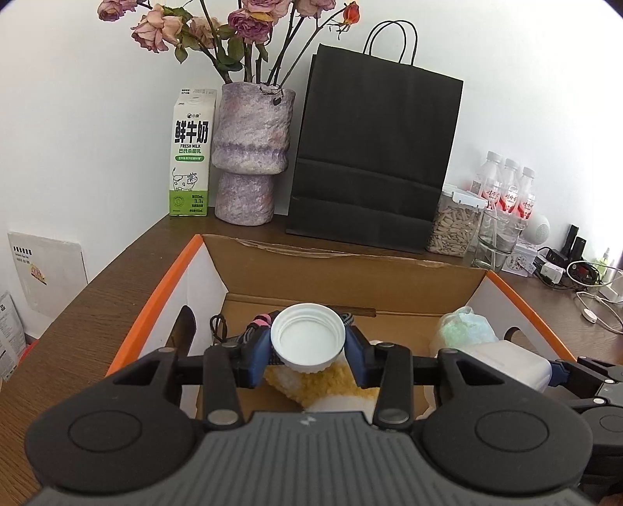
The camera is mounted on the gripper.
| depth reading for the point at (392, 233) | 19.3 inches. |
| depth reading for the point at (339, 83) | 15.6 inches. |
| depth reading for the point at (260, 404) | 7.4 inches. |
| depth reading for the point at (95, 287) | 10.6 inches. |
